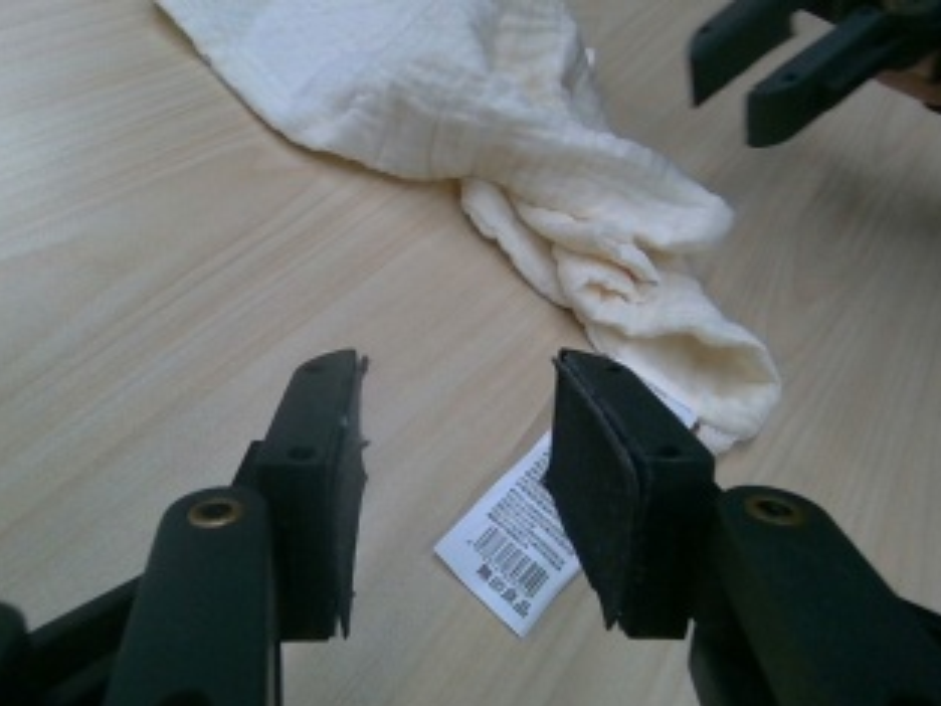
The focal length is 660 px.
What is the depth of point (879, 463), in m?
0.211
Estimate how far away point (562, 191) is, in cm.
22.9
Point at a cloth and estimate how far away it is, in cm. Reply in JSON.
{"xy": [435, 89], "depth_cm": 22.7}
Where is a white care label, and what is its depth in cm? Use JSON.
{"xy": [505, 550], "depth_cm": 16.6}
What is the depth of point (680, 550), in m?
0.074
